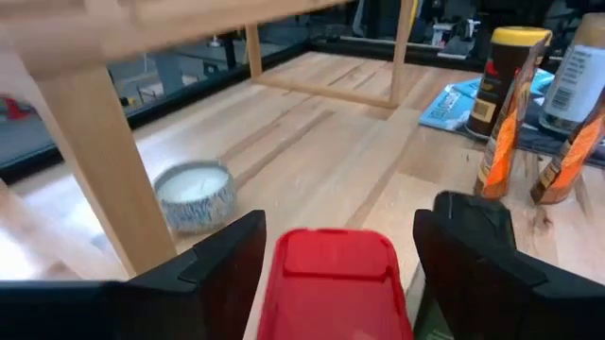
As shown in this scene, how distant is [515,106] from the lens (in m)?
0.229

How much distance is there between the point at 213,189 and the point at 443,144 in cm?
26.6

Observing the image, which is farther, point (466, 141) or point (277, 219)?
point (466, 141)

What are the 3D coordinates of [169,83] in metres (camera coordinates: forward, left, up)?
(1.568, 0.697, 0.466)

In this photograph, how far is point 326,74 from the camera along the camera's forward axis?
59.4 centimetres

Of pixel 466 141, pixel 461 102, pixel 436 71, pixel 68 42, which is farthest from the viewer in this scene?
pixel 436 71

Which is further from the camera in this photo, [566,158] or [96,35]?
[566,158]

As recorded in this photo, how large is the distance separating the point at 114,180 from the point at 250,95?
42.5 cm

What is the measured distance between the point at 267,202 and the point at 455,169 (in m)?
0.196

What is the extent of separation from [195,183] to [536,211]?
0.289 meters

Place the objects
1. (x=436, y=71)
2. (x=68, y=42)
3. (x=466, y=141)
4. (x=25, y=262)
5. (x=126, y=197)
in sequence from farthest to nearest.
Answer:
1. (x=436, y=71)
2. (x=466, y=141)
3. (x=25, y=262)
4. (x=126, y=197)
5. (x=68, y=42)

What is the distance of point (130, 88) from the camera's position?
2.996 meters

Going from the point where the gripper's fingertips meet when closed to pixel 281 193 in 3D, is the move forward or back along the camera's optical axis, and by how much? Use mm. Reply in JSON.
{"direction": "forward", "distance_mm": 178}

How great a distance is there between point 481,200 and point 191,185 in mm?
201

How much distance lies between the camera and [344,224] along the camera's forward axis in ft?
0.827

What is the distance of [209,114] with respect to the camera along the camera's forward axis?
445 mm

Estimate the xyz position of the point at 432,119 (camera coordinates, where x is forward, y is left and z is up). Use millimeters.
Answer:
(399, -167, 71)

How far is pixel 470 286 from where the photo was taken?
74mm

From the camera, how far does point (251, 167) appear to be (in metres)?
0.323

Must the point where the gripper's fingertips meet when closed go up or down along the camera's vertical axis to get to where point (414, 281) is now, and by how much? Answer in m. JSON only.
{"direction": "down", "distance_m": 0.054}

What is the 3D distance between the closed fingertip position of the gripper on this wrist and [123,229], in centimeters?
7.7

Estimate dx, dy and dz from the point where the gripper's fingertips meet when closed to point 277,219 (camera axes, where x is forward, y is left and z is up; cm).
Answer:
(14.9, 3.3, -1.9)

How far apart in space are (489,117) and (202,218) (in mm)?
316

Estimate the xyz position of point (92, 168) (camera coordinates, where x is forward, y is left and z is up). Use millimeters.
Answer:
(93, 65, 2)

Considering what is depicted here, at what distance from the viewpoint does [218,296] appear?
0.225 feet

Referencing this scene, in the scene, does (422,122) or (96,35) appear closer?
(96,35)

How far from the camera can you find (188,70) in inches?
128.77
